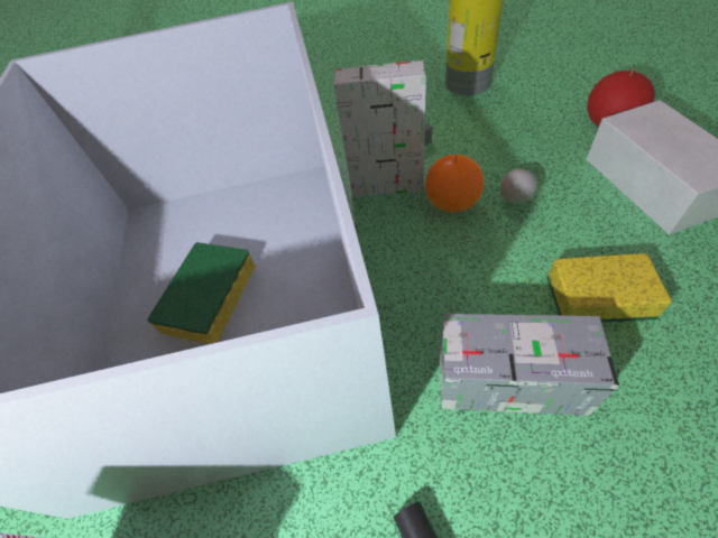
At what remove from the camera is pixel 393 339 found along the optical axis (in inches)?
17.52

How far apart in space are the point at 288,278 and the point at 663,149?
452 mm

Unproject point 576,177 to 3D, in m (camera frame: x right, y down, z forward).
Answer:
(0.285, -0.120, 0.555)

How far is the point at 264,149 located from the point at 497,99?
1.250ft

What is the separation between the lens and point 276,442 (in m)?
0.329

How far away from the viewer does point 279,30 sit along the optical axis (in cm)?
46.6

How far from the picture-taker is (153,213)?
23.63 inches

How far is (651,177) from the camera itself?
48.2cm

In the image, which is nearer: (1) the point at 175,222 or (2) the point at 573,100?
(1) the point at 175,222

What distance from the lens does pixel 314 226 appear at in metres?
0.550

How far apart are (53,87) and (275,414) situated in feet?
1.464

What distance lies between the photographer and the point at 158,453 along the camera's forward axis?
0.973ft

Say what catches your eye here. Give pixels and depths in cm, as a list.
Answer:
- sponge [608,287]: 41.5 cm
- ball [518,186]: 50.8 cm
- box [525,363]: 33.8 cm

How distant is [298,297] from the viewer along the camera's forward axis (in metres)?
0.486

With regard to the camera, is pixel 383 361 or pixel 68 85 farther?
pixel 68 85

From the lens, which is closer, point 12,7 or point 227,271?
point 227,271

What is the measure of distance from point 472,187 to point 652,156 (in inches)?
7.80

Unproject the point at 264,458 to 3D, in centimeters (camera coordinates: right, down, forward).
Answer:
(-8.0, 16.0, 35.6)
